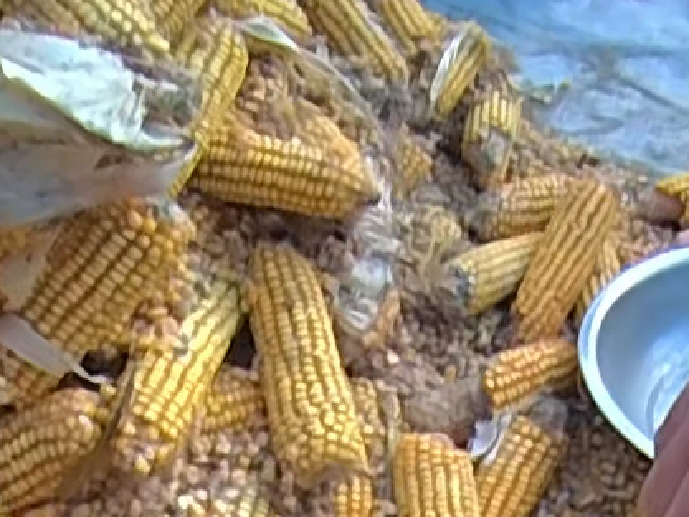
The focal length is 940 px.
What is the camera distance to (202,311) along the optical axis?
0.592 metres

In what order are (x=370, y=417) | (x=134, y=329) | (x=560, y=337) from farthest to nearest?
(x=560, y=337) → (x=370, y=417) → (x=134, y=329)

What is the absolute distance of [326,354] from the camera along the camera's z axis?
601mm

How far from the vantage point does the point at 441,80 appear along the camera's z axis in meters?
0.881

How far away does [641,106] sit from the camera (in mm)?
1137

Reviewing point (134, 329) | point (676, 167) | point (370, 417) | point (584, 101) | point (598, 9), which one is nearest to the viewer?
point (134, 329)

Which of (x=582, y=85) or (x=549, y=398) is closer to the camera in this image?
(x=549, y=398)

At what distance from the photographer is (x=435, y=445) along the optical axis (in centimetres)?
61.9

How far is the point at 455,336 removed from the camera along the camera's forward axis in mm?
776

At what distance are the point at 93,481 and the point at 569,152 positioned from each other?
2.084ft

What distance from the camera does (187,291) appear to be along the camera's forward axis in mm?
586

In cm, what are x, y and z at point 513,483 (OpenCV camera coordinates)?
(11.6, 15.5, 64.4)

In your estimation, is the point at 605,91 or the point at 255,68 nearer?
the point at 255,68

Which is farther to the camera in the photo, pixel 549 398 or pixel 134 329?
pixel 549 398

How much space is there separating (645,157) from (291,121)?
1.699 feet

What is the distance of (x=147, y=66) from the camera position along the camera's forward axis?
47.1 centimetres

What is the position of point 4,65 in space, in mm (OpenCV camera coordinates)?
(-148, -84, 425)

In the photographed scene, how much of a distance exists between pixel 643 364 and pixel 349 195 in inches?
11.94

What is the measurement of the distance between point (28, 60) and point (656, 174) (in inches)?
29.56

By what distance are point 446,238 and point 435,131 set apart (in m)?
0.109

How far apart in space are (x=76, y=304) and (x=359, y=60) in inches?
15.13

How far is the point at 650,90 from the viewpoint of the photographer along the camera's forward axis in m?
1.161

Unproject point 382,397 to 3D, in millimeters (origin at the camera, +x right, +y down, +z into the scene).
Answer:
(28, 103, 701)
